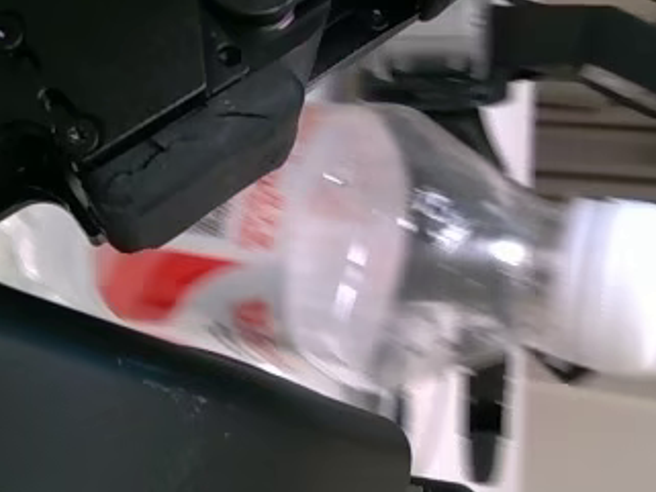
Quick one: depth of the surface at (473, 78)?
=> about 35.9 centimeters
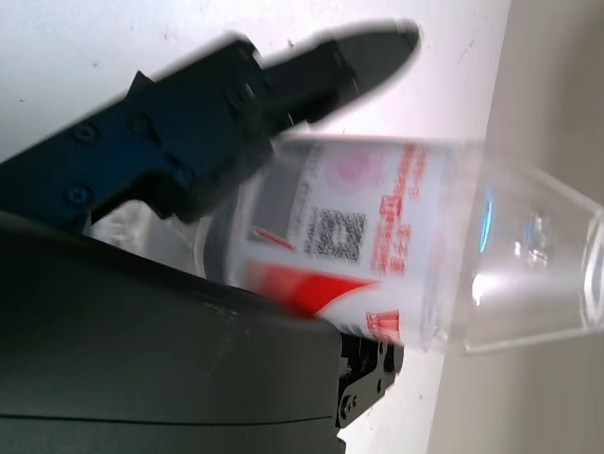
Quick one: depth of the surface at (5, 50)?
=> about 12.3 centimeters
